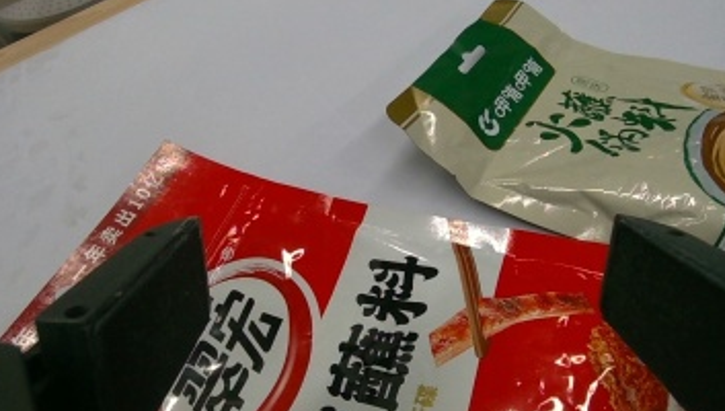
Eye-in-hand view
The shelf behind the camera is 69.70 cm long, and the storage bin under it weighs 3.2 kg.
So how far away from us is the red sachet at [383, 372] in this picture? (in cm) It's about 14.1 centimeters away.
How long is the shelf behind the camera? The shelf is 69.70 cm long.
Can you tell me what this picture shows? Two food packets with Chinese writing, one mostly red and one beige with a green top, lie on a pale surface in front of a pair of black gripper jaws.
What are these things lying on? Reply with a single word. Table
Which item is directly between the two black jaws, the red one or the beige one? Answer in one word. Red
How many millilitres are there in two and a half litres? There are 2,500 millilitres in two and a half litres.
